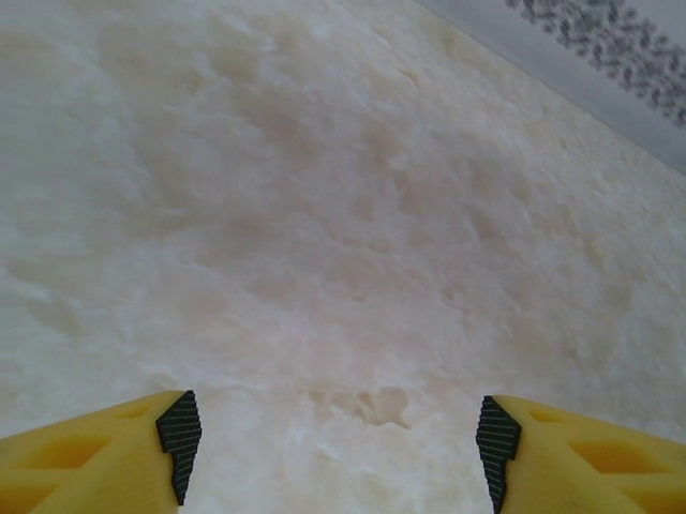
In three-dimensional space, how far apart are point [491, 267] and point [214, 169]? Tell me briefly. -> Around 25.3 centimetres.
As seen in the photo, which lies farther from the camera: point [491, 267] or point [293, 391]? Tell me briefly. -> Point [491, 267], it's more distant.
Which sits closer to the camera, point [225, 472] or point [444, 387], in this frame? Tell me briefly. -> That's point [225, 472].
